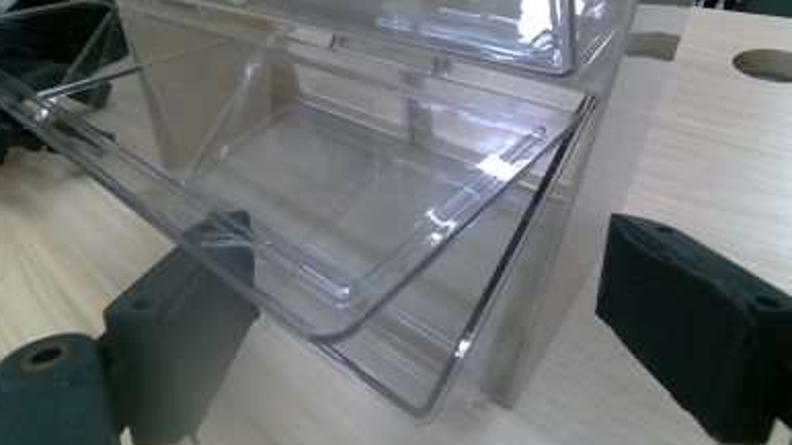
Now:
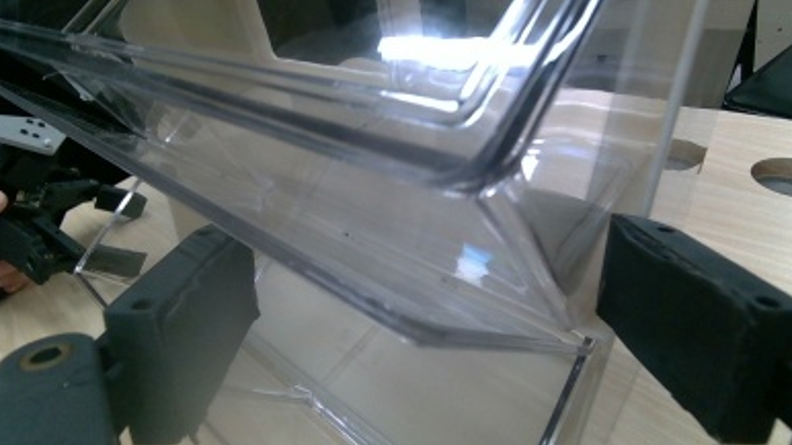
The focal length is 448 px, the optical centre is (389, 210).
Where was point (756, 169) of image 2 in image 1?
[738, 60]
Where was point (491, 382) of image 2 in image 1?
[469, 240]
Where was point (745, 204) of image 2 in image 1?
[725, 88]
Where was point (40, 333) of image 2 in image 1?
[3, 217]
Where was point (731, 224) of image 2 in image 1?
[710, 105]
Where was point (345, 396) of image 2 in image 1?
[323, 256]
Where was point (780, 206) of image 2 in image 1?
[759, 89]
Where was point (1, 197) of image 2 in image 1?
out of view
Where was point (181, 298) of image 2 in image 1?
on the gripper
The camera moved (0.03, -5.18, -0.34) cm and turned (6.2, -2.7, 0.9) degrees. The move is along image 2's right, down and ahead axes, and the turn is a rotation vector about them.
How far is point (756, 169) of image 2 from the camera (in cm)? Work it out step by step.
Match in image 1: (738, 60)
Lens distortion: small
Without the rotation = (738, 60) rotated by (-6.2, 2.7, -0.9) degrees = (760, 102)
Parallax in y = 102 - 169 = -67 px
Pixels from centre = 102 - 210 = -108 px
Depth = (focal length * move down - pixels from centre * move ahead) / parallax = (448 * (-5.18) - (-108) * (-0.34)) / (-67) = (-2320.64 - 36.72) / (-67) = -2357.36 / (-67) = 35.2 cm
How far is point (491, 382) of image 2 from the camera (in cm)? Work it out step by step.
Match in image 1: (469, 240)
Lens distortion: small
Without the rotation = (469, 240) rotated by (-6.2, 2.7, -0.9) degrees = (493, 288)
Parallax in y = 288 - 382 = -94 px
Pixels from centre = 288 - 210 = 78 px
Depth = (focal length * move down - pixels from centre * move ahead) / parallax = (448 * (-5.18) - 78 * (-0.34)) / (-94) = (-2320.64 - (-26.52)) / (-94) = -2294.12 / (-94) = 24.4 cm
